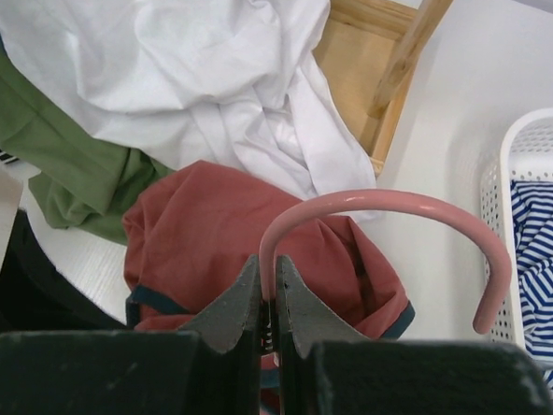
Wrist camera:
What's the length of the vector from the spot at pixel column 70, row 178 to the spot at pixel column 417, row 321? Use centimeters. Number only. 42.0
From the camera's point of view, is the spot at pixel column 525, row 167 or the spot at pixel column 153, row 236 farther away? spot at pixel column 525, row 167
Would the spot at pixel column 70, row 178 be farther from the viewpoint than the spot at pixel column 488, row 90? Yes or no? no
